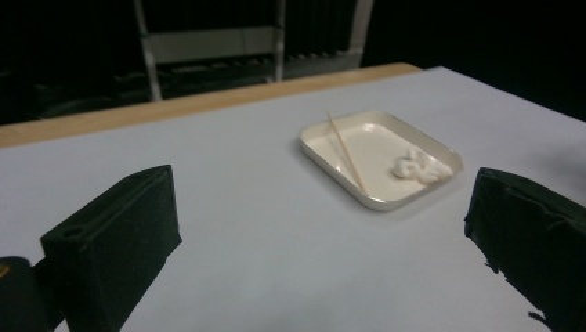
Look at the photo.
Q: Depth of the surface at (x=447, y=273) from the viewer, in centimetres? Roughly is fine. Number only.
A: 24
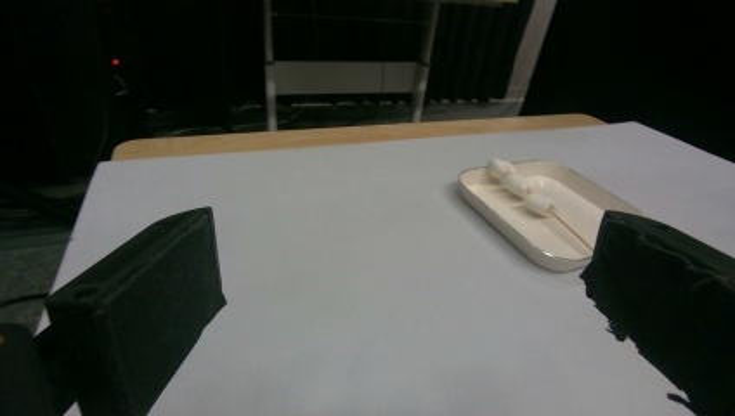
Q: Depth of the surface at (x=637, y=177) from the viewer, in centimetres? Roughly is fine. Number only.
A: 47
